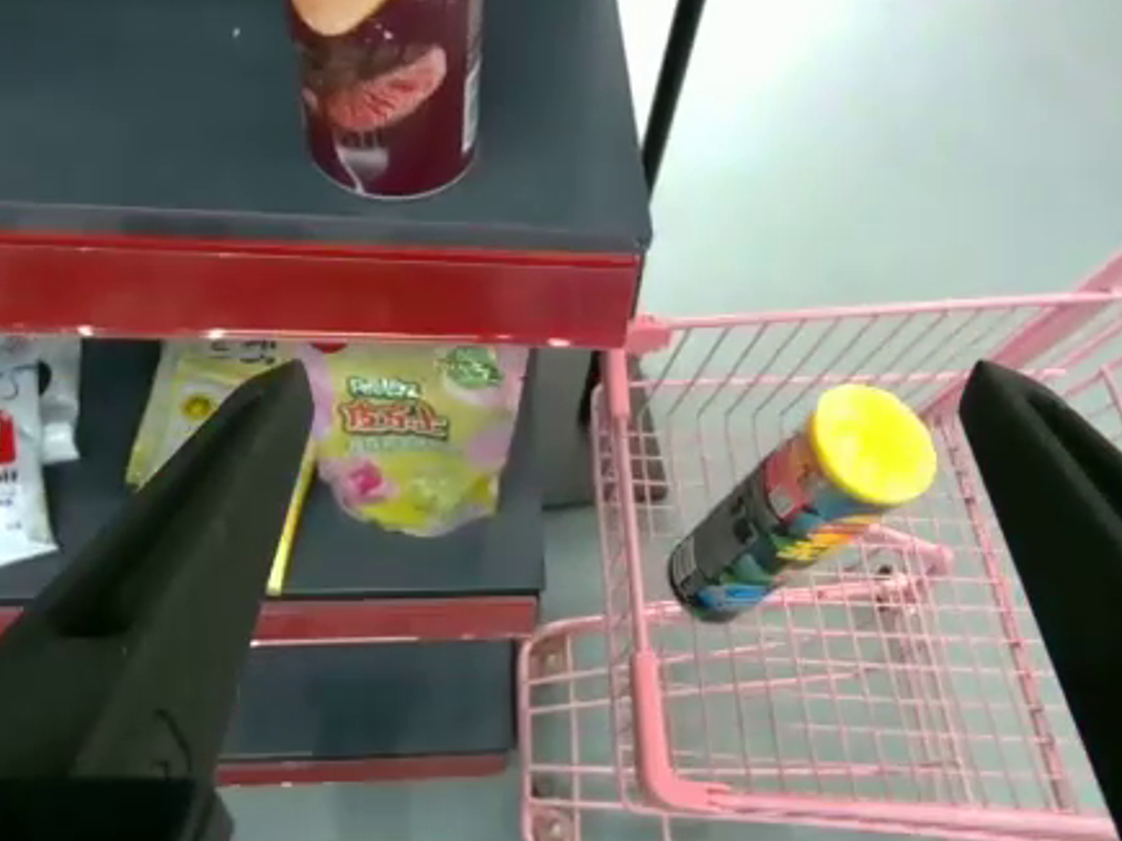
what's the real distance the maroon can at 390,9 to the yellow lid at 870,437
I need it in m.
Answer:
0.311m
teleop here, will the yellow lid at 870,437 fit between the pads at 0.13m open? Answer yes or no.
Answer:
yes
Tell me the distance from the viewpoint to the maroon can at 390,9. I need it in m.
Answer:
0.248m
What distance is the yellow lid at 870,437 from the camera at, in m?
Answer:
0.441m
